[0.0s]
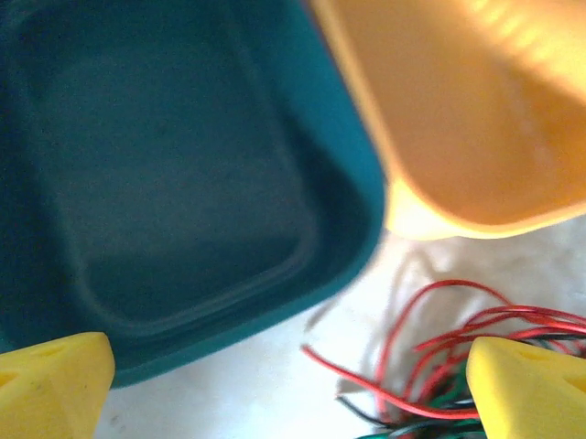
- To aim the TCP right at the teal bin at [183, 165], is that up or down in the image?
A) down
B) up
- B)
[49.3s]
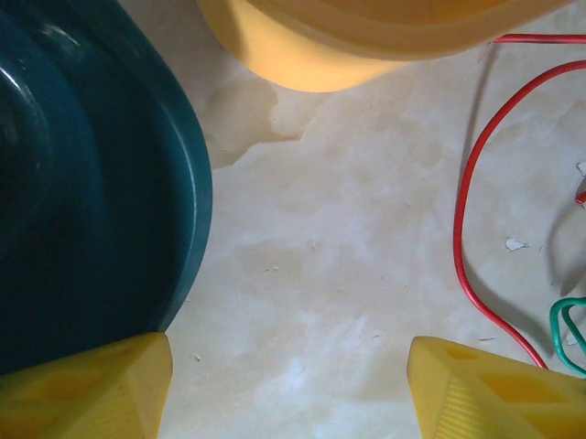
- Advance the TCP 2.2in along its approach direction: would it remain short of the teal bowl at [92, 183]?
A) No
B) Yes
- A)
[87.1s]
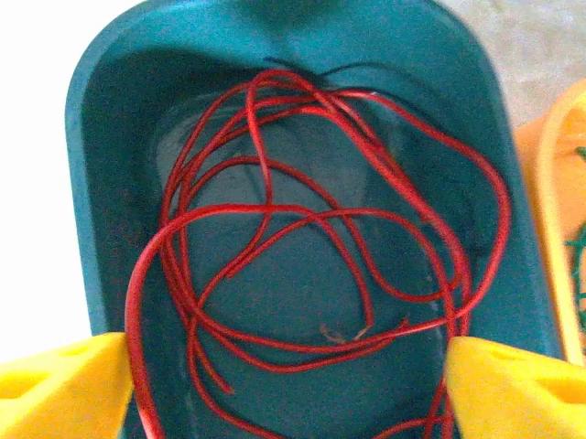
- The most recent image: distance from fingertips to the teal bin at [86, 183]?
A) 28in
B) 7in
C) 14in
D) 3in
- D)
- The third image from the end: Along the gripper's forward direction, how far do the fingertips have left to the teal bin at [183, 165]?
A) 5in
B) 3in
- A)
